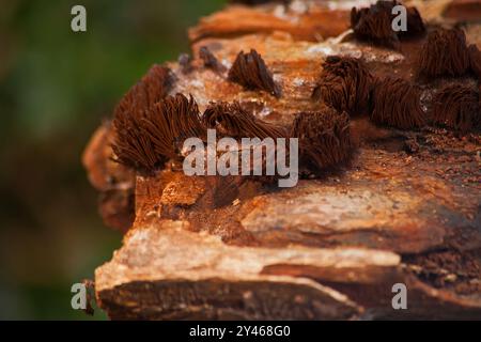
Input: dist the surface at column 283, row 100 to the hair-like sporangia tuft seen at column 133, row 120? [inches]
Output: 1.0 inches
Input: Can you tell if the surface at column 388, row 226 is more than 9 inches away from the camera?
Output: no
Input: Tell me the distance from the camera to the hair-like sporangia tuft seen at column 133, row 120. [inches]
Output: 7.2 inches
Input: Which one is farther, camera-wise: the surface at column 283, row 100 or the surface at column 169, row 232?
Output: the surface at column 283, row 100
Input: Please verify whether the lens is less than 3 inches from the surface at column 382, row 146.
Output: no
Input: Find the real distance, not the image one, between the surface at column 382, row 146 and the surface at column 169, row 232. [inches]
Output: 1.6 inches
